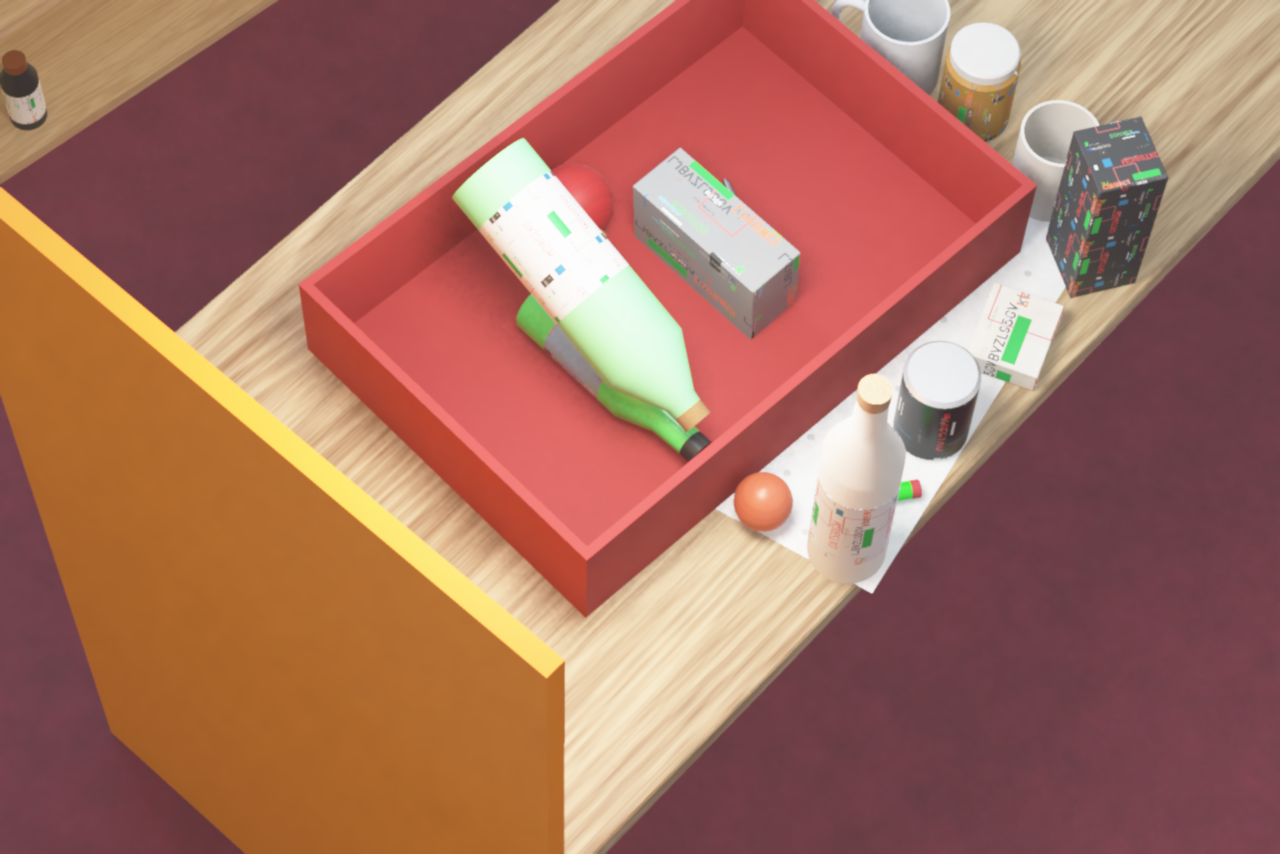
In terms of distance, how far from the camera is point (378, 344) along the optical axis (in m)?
2.920

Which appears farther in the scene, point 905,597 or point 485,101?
point 905,597

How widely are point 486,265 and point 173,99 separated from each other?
105.2 centimetres

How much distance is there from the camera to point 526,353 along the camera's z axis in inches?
114.92

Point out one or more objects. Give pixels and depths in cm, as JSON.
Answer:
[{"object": "bottle", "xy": [581, 281], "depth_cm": 275.9}, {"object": "box", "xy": [1106, 206], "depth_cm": 282.9}]

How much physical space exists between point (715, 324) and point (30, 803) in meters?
1.040

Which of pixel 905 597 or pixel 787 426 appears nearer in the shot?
pixel 787 426

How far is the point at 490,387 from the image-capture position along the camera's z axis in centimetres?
289.9

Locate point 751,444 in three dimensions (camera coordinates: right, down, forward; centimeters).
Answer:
(10.5, 1.6, 279.2)

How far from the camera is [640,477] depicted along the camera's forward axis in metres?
2.854

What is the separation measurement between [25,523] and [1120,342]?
4.494 feet

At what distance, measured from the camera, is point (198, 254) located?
3.762 metres

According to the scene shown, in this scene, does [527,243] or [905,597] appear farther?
[905,597]

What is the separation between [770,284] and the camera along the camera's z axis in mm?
2868

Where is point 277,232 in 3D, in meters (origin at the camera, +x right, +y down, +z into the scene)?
(-0.462, -0.248, 3.781)

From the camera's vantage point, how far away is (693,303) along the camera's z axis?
2952 millimetres

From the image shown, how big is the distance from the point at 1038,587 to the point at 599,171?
87.0 cm

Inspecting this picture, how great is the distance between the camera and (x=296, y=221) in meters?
3.790
